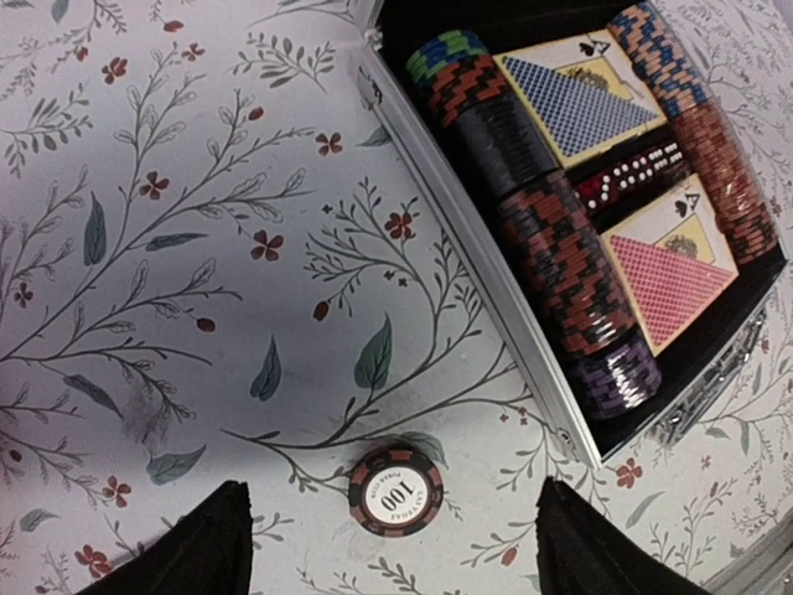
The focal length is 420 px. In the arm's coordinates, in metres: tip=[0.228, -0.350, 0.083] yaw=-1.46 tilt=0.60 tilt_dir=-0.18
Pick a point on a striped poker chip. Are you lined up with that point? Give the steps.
Striped poker chip: pixel (612, 381)
Where the gripper would land if lowered vertically: (358, 439)
Offset right in the image ≈ 0.094 m
Offset up in the image ≈ 0.024 m
Image right, in the arm's axes = (cos(yaw), sin(yaw)) = (cos(-1.46), sin(-1.46)) = (0.111, -0.994)
Image up, in the arm's axes = (-sin(yaw), cos(yaw)) = (0.994, 0.111)
Move = offset right * image right + offset up * image up = 0.094 * (0.111, -0.994) + 0.024 * (0.994, 0.111) = (0.034, -0.091) m
New position = tip + move = (0.228, -0.350) + (0.034, -0.091) = (0.262, -0.441) m
Length of the move = sqrt(0.034^2 + (-0.091)^2) = 0.097 m
Lined up (within 0.02 m)? 0.097 >= 0.02, so no
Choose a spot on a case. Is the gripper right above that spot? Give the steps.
Case: pixel (709, 353)
Where the gripper would land if lowered vertically: (358, 439)
Offset right in the image ≈ 0.165 m
Offset up in the image ≈ 0.030 m
Image right, in the arm's axes = (cos(yaw), sin(yaw)) = (cos(-1.46), sin(-1.46)) = (0.111, -0.994)
Image up, in the arm's axes = (-sin(yaw), cos(yaw)) = (0.994, 0.111)
Move = offset right * image right + offset up * image up = 0.165 * (0.111, -0.994) + 0.030 * (0.994, 0.111) = (0.048, -0.161) m
New position = tip + move = (0.228, -0.350) + (0.048, -0.161) = (0.276, -0.511) m
Length of the move = sqrt(0.048^2 + (-0.161)^2) = 0.168 m
Lined up (within 0.02 m)? 0.168 >= 0.02, so no
